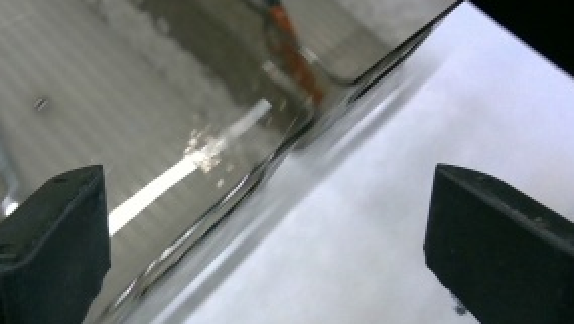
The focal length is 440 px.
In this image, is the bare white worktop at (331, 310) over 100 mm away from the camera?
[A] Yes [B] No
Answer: A
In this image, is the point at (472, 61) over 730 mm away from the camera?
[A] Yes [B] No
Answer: B
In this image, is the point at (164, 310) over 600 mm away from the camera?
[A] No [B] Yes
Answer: A
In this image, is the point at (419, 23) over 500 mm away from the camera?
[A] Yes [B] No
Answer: B
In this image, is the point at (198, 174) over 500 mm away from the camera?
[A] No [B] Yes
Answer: A
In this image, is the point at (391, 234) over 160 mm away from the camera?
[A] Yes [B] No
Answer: A
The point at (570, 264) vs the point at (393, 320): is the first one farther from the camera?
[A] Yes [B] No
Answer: B
